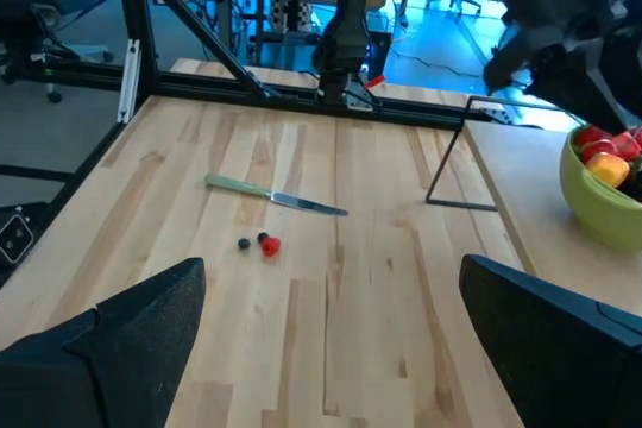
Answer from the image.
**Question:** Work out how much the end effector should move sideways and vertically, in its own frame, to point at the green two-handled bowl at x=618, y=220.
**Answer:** 9.4 in right, then 2.3 in down.

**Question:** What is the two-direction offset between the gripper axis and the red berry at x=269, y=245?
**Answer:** 2.3 in left, then 6.2 in down.

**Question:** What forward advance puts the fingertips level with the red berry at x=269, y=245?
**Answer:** 13.9 in.

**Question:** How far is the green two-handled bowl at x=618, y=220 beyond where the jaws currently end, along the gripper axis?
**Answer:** 7.3 in.

